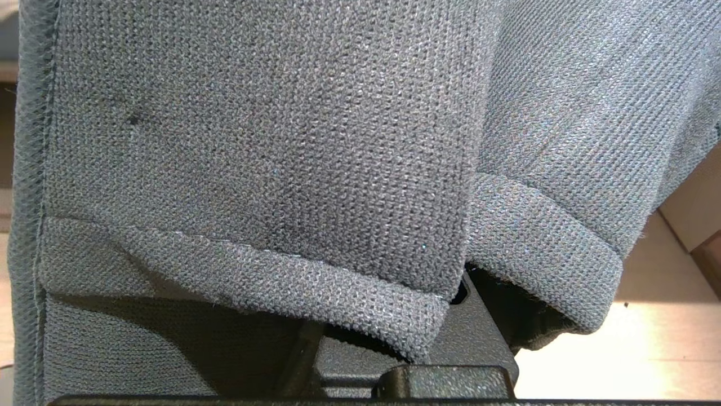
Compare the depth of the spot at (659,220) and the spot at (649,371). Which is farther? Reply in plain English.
Between the spot at (659,220) and the spot at (649,371), the more distant from the lens is the spot at (659,220).
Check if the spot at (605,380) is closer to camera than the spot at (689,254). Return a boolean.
True
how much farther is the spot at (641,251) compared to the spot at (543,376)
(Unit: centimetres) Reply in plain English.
The range offset of the spot at (641,251) beyond the spot at (543,376) is 18.4 cm.
